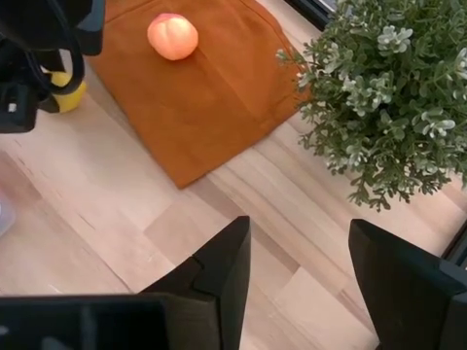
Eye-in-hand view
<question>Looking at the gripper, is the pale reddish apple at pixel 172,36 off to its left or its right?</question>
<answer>Left</answer>
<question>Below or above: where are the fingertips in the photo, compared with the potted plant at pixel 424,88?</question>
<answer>Below</answer>
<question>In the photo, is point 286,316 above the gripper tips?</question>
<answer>No</answer>
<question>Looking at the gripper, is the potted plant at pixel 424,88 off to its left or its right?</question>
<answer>Right</answer>
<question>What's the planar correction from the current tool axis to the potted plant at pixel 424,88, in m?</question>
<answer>Right: 0.094 m; up: 0.038 m</answer>
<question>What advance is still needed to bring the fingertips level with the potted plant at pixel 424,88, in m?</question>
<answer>0.119 m</answer>
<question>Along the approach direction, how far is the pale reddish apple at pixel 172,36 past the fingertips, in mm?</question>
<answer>291 mm</answer>
